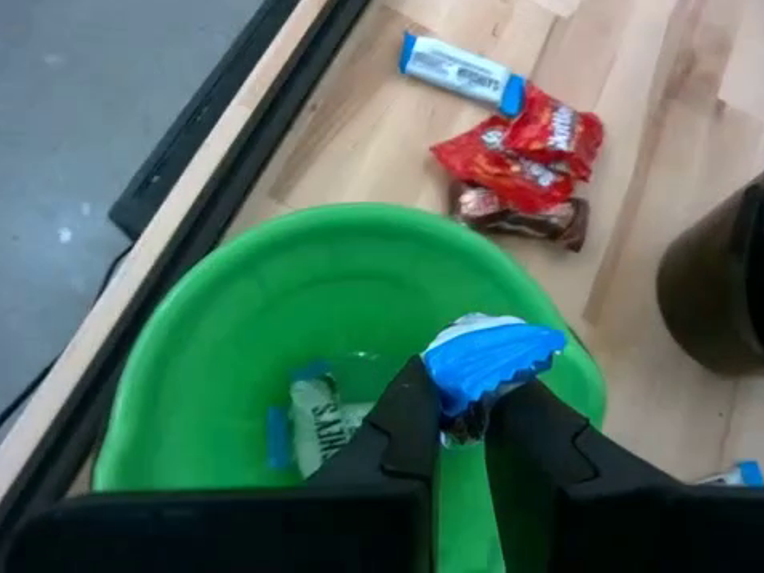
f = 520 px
Measure the width of the red wrapper at (554, 135) from the image. Reply in plain English. Answer: Maybe 0.059 m.
How far away does the red wrapper at (554, 135) sit from the point where this was shot? Reply in plain English. Answer: Roughly 0.346 m from the viewpoint.
